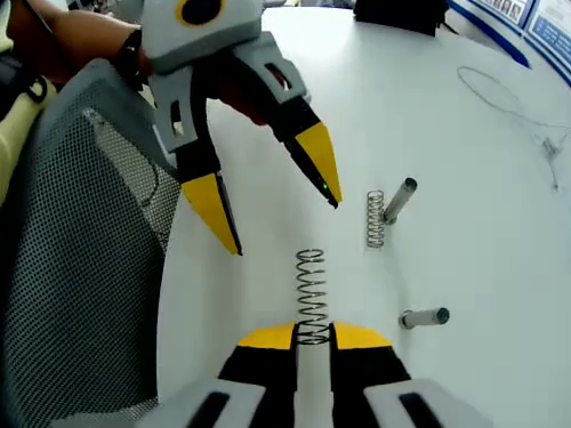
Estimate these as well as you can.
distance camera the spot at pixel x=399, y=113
~27.3 cm

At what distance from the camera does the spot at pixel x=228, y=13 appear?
~10.1 cm

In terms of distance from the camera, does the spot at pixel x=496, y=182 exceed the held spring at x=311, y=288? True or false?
True

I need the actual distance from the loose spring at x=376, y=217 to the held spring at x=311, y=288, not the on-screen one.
~8.7 cm

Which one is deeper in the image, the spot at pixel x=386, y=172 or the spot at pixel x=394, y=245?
The spot at pixel x=386, y=172

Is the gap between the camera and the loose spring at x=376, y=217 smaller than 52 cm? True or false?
True

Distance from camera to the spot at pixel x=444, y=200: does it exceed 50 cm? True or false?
False

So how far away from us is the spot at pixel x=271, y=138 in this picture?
~26.1 cm

